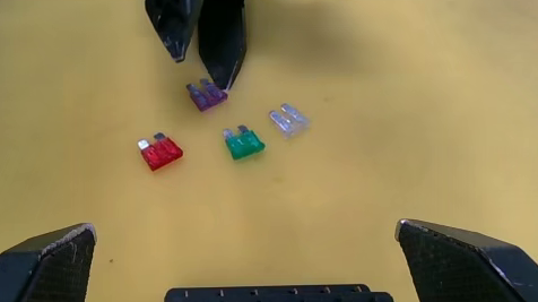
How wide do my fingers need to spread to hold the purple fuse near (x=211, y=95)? Around 1.6 cm across.
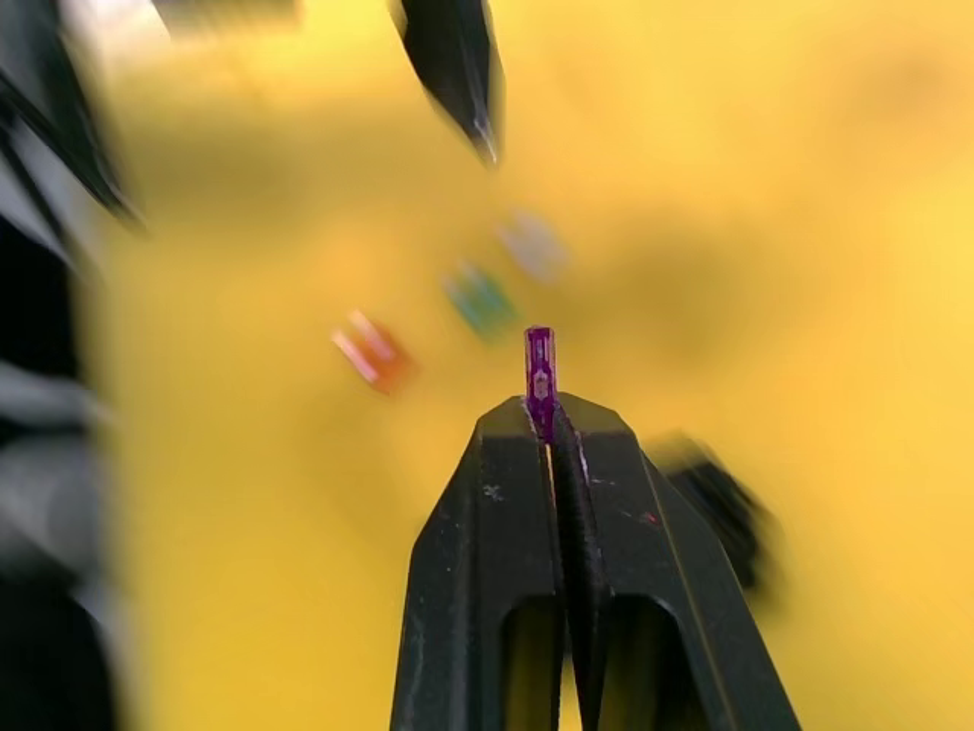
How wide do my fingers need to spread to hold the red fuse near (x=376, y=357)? Around 1.8 cm across.
